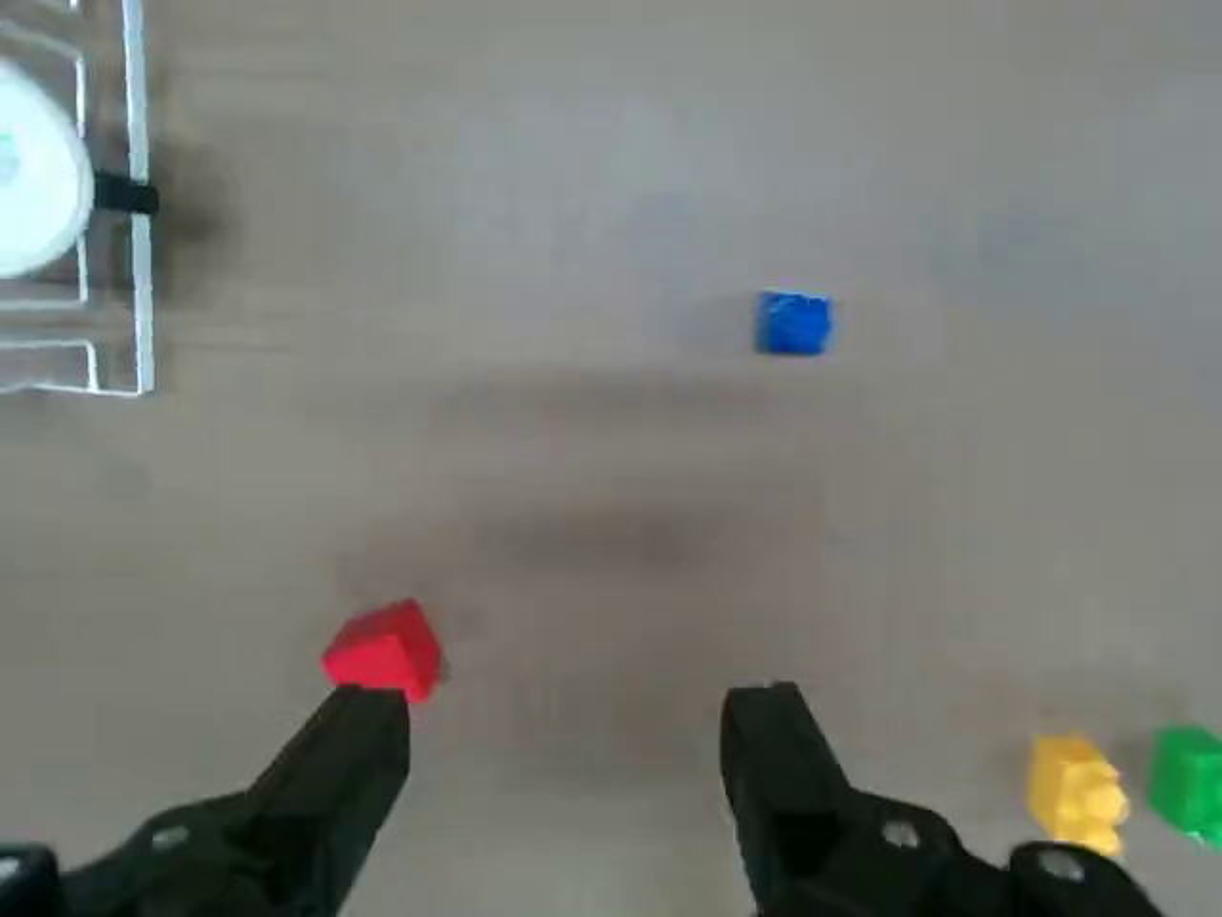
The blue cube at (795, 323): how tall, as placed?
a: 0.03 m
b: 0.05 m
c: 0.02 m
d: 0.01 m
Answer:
b
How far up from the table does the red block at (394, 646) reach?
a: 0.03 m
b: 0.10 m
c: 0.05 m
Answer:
c
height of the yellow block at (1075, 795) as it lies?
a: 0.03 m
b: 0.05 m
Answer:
b
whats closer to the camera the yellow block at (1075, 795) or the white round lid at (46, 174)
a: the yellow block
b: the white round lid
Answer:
b
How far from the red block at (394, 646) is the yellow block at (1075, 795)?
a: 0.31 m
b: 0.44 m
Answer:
b
